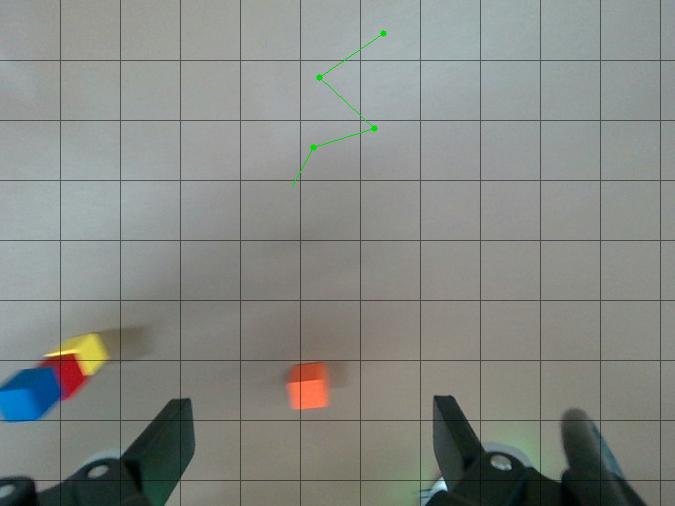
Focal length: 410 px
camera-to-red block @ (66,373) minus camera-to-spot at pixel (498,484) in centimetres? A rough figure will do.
48 cm.
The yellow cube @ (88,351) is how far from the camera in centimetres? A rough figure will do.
About 63 cm.
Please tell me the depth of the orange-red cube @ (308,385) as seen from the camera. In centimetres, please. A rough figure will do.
Looks like 62 cm.
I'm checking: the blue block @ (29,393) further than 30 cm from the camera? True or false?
true
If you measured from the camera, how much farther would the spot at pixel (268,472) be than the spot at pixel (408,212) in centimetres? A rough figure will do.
17 cm behind.
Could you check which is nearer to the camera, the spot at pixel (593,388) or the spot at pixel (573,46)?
The spot at pixel (573,46), I think.
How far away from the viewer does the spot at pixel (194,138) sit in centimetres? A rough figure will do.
55 cm.
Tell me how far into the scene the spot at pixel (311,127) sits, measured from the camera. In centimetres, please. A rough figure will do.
It's 54 cm away.
